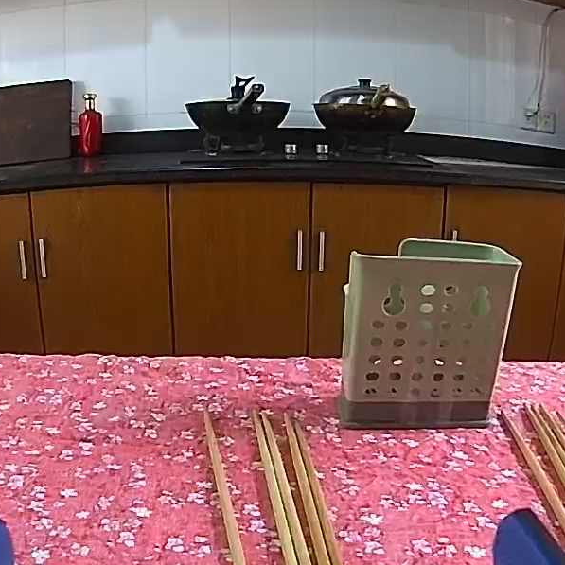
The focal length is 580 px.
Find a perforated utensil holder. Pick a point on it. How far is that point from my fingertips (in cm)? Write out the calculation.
Where the fingertips would meet: pixel (255, 509), depth: about 13.1 cm
Perforated utensil holder: pixel (424, 314), depth: about 42.9 cm
Forward = object depth - fingertip depth = 42.9 - 13.1 = 29.8 cm
Right of the fingertips: about 12.8 cm
Down from the fingertips: about -6.8 cm
Straight-line distance = sqrt(forward^2 + right^2 + down^2) = sqrt(29.8^2 + 12.8^2 + (-6.8)^2) = 33.1 cm
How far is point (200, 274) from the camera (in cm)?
157.2
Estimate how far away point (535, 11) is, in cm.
180.6
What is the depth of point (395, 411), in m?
0.464
